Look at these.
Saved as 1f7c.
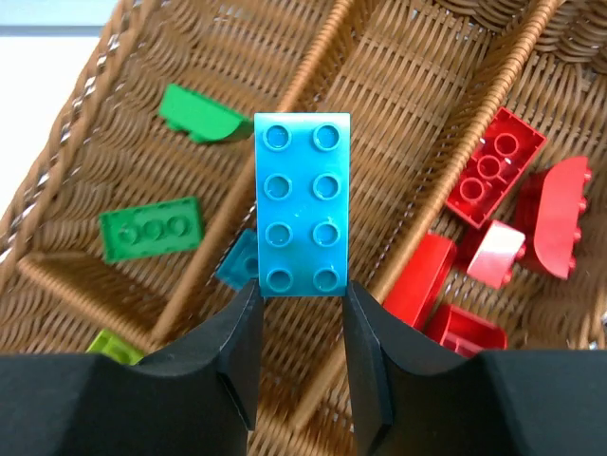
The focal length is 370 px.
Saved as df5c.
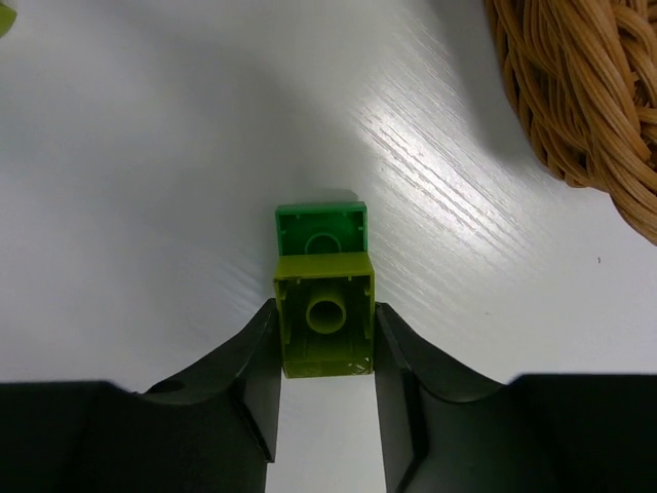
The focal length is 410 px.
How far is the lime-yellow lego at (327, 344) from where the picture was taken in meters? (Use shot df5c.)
Around 0.144 metres.

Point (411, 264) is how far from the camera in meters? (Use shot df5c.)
The camera is 0.158 metres from point (411, 264).

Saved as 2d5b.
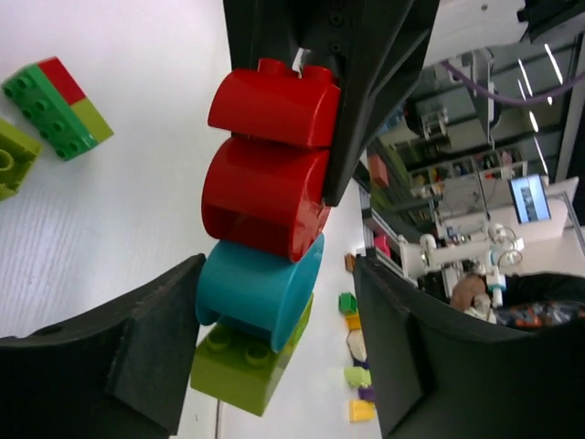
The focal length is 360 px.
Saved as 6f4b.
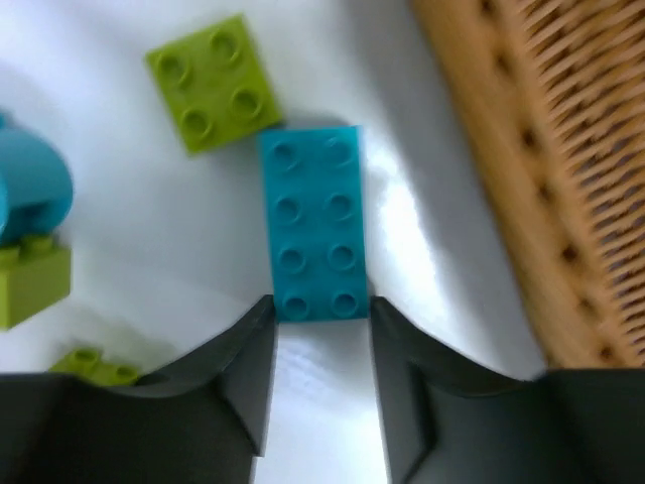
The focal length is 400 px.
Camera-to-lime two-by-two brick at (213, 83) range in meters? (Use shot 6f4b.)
0.115 metres from the camera.

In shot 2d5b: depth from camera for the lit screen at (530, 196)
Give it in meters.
The lit screen at (530, 196) sits about 2.788 metres away.

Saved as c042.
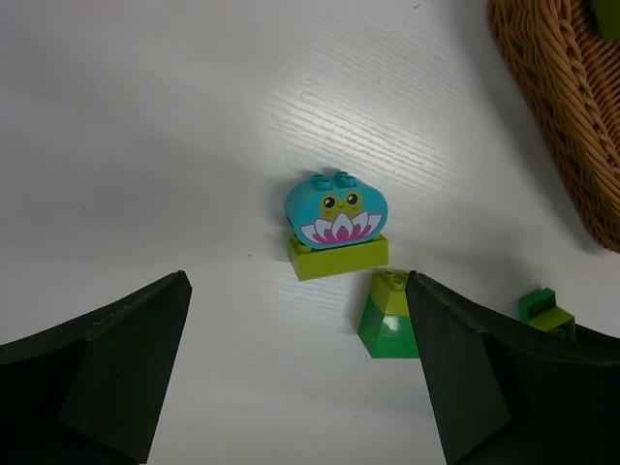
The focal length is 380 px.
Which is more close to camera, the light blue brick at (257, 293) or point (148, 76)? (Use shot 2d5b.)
The light blue brick at (257, 293) is nearer the lens.

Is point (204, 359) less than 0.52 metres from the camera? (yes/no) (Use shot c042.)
Yes.

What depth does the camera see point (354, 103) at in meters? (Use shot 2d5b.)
The depth is 0.121 metres.

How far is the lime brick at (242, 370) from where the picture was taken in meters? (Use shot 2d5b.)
Looks like 0.124 metres.

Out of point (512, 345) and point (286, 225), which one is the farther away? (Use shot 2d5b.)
Point (286, 225) is further away.

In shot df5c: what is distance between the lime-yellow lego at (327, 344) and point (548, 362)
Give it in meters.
About 0.103 metres.

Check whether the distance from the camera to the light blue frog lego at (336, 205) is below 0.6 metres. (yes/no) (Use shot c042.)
Yes.

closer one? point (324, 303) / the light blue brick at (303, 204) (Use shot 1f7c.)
The light blue brick at (303, 204), by the look of it.

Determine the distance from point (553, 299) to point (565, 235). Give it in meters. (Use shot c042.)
About 0.060 metres.

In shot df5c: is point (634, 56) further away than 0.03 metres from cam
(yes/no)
Yes.

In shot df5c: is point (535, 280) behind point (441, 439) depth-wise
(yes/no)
Yes.

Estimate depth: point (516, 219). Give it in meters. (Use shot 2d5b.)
I'd estimate 2.911 metres.

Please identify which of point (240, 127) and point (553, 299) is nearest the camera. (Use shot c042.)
It looks like point (240, 127) is nearer.

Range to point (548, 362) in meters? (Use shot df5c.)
It's roughly 0.175 metres from the lens.

